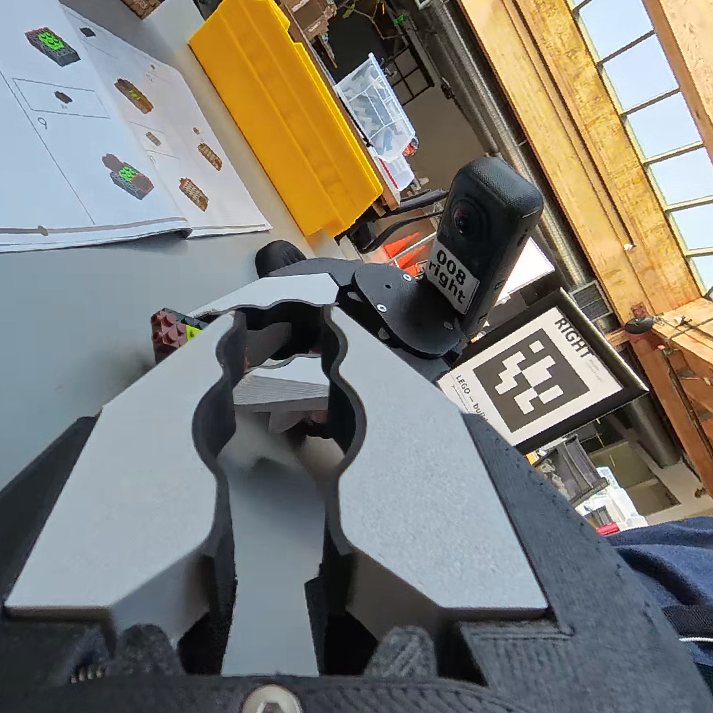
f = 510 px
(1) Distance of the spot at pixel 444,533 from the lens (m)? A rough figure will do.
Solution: 0.07 m
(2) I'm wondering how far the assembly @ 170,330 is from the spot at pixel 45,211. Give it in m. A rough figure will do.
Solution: 0.08 m
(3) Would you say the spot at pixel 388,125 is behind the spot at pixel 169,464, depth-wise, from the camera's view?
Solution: yes
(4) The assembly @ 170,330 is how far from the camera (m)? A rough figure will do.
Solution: 0.20 m
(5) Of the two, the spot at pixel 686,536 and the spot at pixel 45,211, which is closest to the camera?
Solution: the spot at pixel 45,211
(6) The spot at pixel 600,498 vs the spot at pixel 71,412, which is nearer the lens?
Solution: the spot at pixel 71,412
